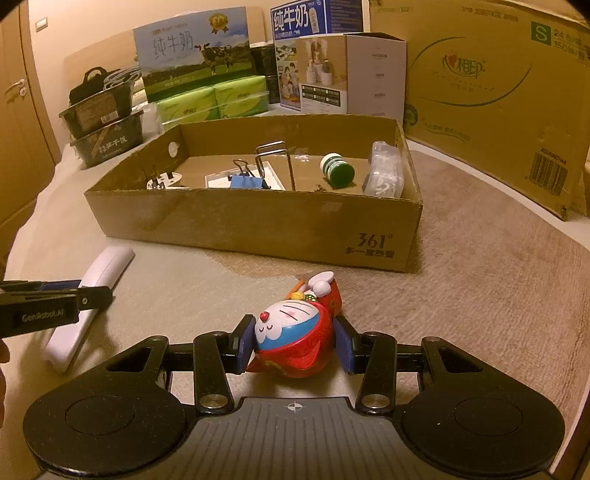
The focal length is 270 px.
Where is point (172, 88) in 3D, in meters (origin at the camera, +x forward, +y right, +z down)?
(0.511, -0.284, -0.388)

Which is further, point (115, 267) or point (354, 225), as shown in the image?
point (115, 267)

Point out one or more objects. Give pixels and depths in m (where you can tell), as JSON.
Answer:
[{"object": "large carton", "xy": [497, 92], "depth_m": 0.246}, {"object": "box", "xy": [257, 221], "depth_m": 0.207}, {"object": "clear packet", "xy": [384, 178]}, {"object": "remote", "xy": [107, 266], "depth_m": 0.219}, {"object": "blue binder clip", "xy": [247, 180], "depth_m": 0.293}, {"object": "small green-capped bottle", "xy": [337, 171], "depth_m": 0.292}]

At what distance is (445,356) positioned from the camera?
0.252ft

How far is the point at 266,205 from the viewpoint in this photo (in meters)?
0.194

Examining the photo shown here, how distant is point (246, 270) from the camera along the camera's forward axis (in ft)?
0.739

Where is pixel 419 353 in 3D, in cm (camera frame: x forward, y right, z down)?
(8.4, 4.3, 3.4)

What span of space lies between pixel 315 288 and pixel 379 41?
0.390 meters

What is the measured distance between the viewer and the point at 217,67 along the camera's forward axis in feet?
1.742

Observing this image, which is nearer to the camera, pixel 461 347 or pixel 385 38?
pixel 461 347

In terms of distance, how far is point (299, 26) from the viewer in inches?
16.95

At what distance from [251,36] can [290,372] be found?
204.1 centimetres

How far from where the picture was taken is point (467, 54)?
0.822ft

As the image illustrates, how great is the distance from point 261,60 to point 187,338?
70.6 centimetres

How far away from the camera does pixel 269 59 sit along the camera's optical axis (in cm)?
58.8

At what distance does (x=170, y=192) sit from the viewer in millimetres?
205

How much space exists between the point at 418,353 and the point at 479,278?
0.529ft
